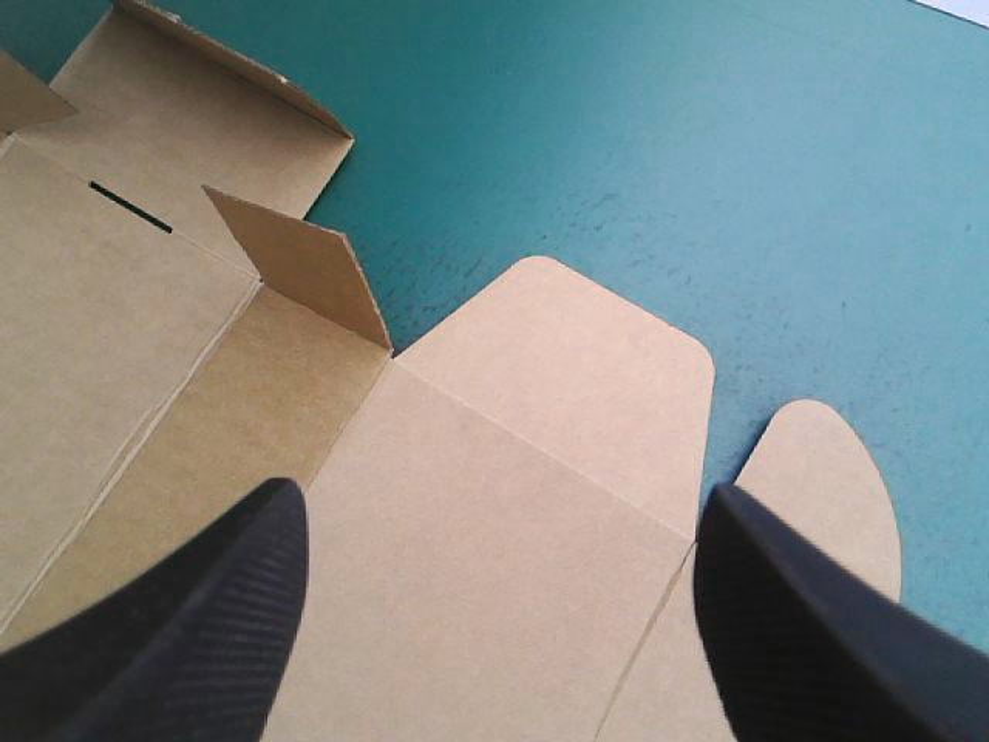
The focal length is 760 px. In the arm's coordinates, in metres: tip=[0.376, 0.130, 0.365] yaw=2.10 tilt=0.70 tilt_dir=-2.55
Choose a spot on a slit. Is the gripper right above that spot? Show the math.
Slit: pixel (135, 209)
Where the gripper would land: (517, 585)
Offset right in the image ≈ -0.233 m
Offset up in the image ≈ 0.213 m
Image right, in the arm's axes = (cos(yaw), sin(yaw)) = (cos(2.10), sin(2.10)) = (-0.505, 0.863)
Image up, in the arm's axes = (-sin(yaw), cos(yaw)) = (-0.863, -0.505)
Move = offset right * image right + offset up * image up = -0.233 * (-0.505, 0.863) + 0.213 * (-0.863, -0.505) = (-0.066, -0.309) m
Target = tip + move = (0.376, 0.130) + (-0.066, -0.309) = (0.310, -0.179) m
Length of the move = sqrt((-0.066)^2 + (-0.309)^2) = 0.316 m
Lined up (within 0.02 m)? 0.316 >= 0.02, so no
